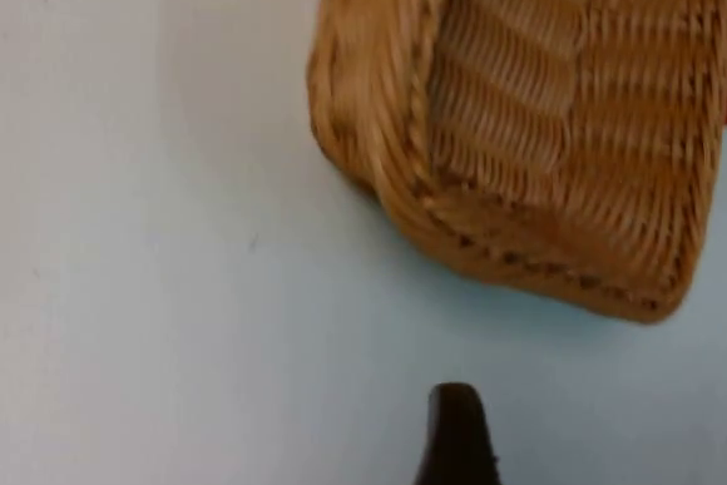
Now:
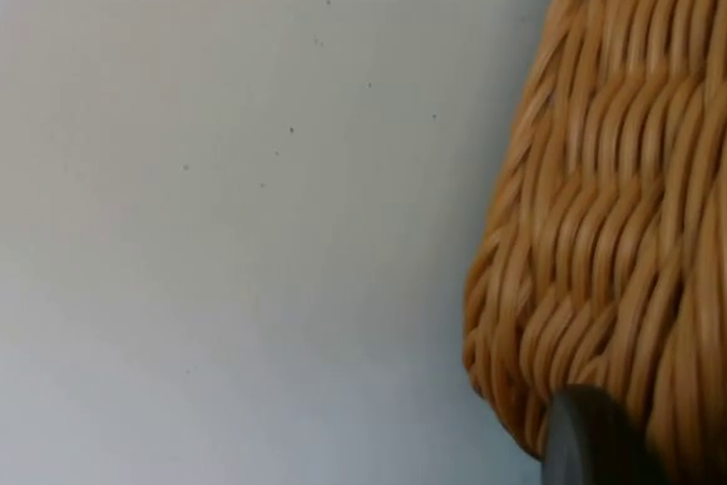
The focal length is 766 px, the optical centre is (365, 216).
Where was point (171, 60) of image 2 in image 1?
out of view
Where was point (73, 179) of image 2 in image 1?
out of view
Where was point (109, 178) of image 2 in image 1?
out of view
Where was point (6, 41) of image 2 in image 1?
out of view
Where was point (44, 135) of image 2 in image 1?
out of view
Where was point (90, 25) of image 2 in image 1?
out of view
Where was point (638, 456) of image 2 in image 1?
on the gripper
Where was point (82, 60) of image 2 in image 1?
out of view
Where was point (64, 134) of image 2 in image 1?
out of view
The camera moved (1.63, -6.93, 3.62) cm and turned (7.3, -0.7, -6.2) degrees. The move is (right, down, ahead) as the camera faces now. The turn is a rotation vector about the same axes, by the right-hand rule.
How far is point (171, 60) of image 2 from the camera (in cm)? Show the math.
Same point in image 1: out of view, so can't triangulate
Depth ≈ 18.8 cm
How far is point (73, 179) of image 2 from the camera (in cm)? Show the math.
Same point in image 1: out of view, so can't triangulate
Depth ≈ 17.5 cm
